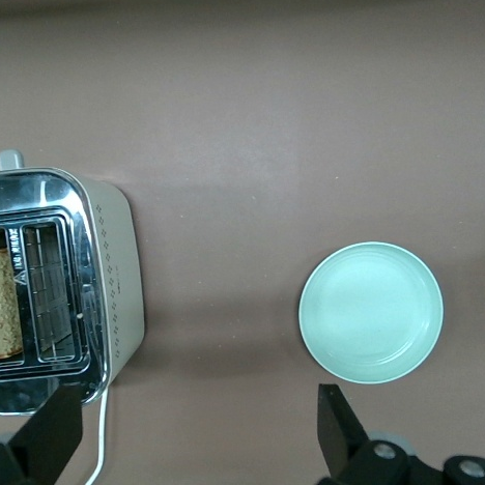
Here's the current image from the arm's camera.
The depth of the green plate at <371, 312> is 568 millimeters.
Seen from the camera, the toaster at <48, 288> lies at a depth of 437 millimeters.
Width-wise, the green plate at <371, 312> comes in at 200 millimeters.
